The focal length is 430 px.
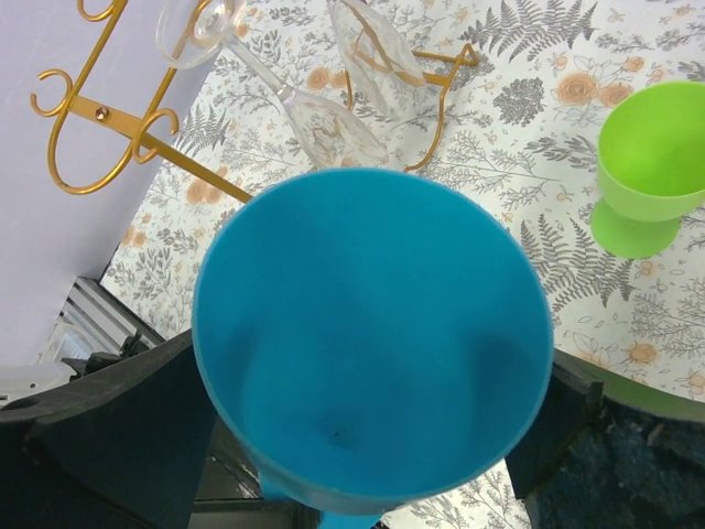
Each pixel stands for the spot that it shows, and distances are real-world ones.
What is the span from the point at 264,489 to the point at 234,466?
38.4cm

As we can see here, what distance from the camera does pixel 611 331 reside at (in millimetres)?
410

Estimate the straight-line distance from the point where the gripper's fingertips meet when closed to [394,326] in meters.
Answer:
0.014

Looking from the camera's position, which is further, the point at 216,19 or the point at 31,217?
the point at 31,217

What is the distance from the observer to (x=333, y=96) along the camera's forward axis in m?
0.629

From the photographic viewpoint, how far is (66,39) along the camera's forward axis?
0.634 metres

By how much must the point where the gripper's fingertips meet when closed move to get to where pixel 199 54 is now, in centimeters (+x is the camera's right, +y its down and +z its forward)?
(-8.7, -13.8, 8.9)

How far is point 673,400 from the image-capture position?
7.3 cm

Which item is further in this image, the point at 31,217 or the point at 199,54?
the point at 31,217

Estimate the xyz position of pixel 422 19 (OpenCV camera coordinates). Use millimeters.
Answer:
(92, -347, 592)

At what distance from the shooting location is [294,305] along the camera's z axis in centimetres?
14.3

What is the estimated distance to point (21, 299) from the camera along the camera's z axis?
0.732 meters

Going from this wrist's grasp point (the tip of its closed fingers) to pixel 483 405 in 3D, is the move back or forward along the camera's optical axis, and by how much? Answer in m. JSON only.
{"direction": "back", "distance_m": 0.030}

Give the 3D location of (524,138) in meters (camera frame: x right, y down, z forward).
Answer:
(0.193, -0.150, 0.491)

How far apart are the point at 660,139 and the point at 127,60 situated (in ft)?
2.505

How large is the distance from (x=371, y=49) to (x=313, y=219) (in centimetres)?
30.8

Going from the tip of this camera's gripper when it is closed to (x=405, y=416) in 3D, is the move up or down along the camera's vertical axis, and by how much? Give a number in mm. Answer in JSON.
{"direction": "down", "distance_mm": 31}

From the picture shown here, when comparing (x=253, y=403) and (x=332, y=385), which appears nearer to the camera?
(x=253, y=403)

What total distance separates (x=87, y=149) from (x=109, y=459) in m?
0.794

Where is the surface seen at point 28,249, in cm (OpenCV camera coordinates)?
(-54.6, -3.3, 70.8)

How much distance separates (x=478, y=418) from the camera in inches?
4.62

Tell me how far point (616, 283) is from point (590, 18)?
0.312 m

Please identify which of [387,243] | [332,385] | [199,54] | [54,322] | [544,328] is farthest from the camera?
[54,322]

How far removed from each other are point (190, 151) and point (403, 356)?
70.1 centimetres

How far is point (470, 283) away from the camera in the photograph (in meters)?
0.126

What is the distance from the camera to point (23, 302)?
738mm

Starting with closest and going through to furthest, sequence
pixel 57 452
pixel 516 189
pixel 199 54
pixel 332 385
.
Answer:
1. pixel 57 452
2. pixel 332 385
3. pixel 199 54
4. pixel 516 189
